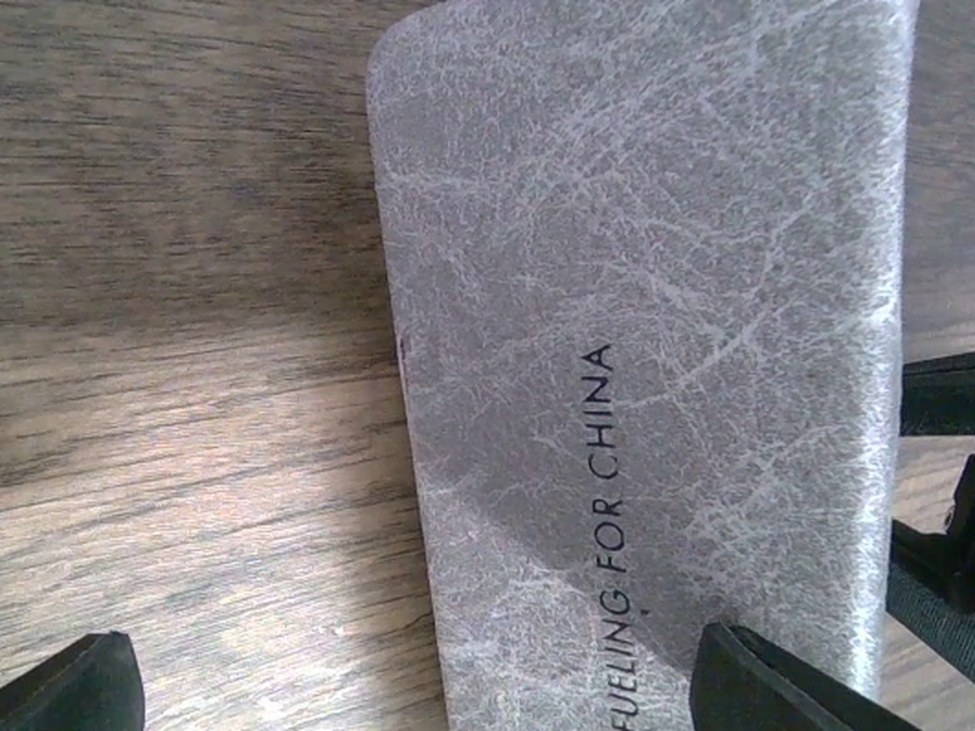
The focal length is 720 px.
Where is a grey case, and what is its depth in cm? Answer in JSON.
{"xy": [639, 160], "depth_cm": 8.6}
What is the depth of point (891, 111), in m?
0.07
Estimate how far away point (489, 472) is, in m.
0.11
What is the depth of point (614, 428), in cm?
9.8
